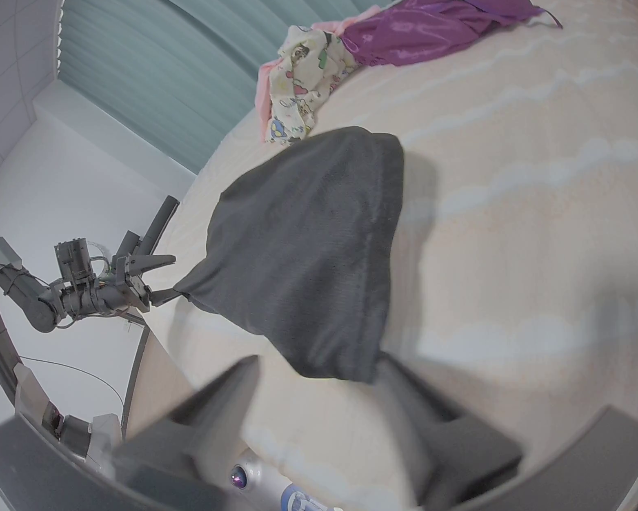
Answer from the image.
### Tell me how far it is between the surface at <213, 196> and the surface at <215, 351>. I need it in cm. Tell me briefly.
About 49.6 centimeters, straight-line.

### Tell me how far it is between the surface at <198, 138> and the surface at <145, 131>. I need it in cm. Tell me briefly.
About 80.4 centimeters, straight-line.

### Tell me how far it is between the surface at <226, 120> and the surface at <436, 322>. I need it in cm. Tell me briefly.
About 230.8 centimeters, straight-line.

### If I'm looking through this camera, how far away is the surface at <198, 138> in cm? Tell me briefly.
Looks like 194.5 centimeters.

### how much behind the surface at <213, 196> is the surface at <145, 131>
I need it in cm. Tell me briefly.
Around 128.6 centimeters, I think.

